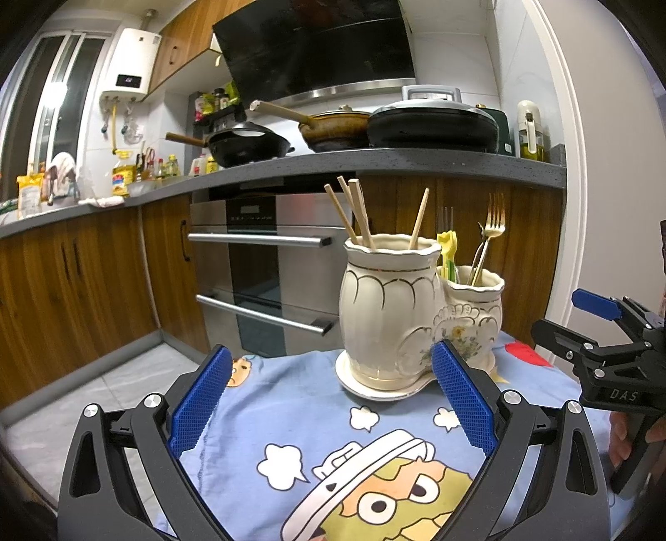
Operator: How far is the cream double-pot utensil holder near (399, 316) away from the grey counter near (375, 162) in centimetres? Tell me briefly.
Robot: ~36.2 centimeters
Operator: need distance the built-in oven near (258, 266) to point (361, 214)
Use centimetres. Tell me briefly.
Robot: 54.8 centimeters or so.
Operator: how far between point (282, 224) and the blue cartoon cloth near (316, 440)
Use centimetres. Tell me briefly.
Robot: 51.6 centimeters
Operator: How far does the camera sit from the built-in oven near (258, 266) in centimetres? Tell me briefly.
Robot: Roughly 67.9 centimeters from the viewpoint.
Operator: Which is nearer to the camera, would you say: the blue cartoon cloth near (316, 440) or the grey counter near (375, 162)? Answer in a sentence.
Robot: The blue cartoon cloth is closer to the camera.
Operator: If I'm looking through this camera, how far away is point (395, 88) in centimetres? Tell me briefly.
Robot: 84.1 centimeters or so.
